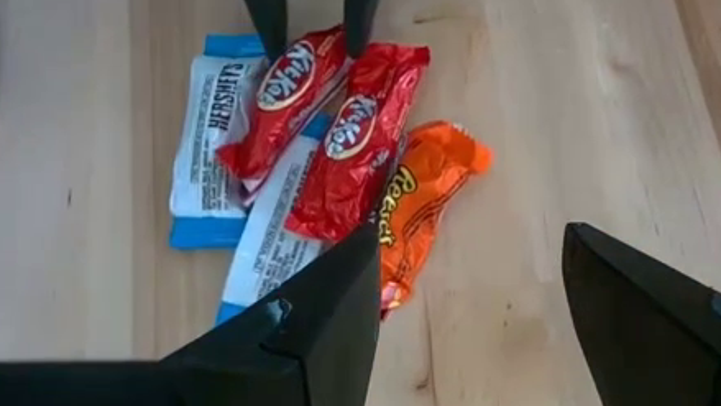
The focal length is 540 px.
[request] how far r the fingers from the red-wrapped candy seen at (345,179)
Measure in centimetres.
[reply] 10.3
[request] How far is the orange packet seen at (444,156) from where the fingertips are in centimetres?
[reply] 9.8
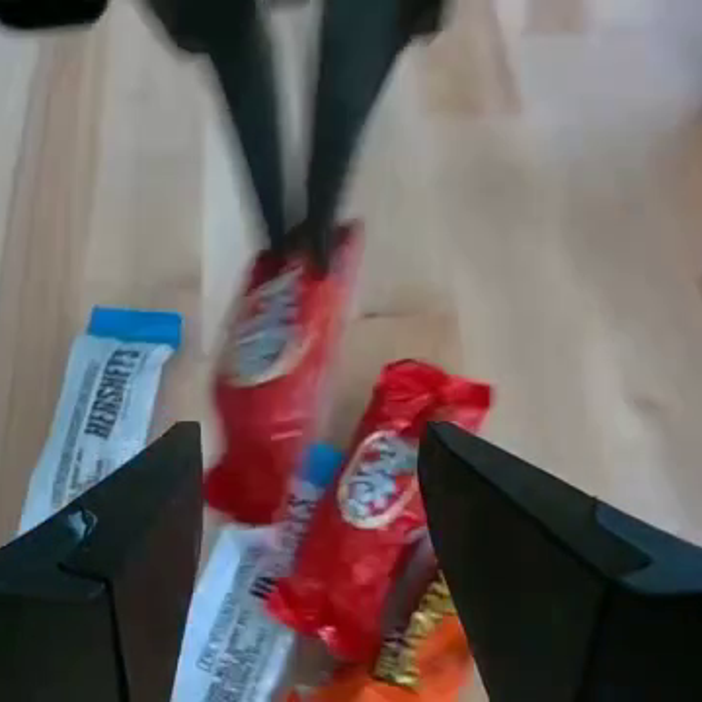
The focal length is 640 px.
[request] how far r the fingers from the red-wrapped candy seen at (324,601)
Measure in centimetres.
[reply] 7.1
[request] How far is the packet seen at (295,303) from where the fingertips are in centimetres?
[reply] 4.0
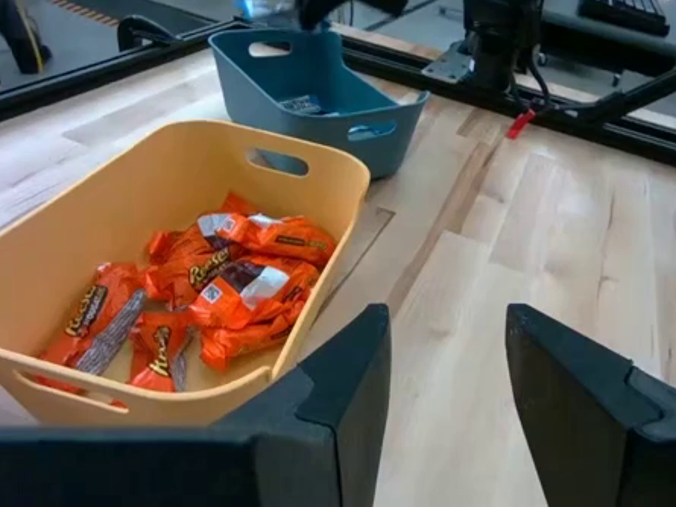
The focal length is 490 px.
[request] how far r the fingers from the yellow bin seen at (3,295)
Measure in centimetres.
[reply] 22.7
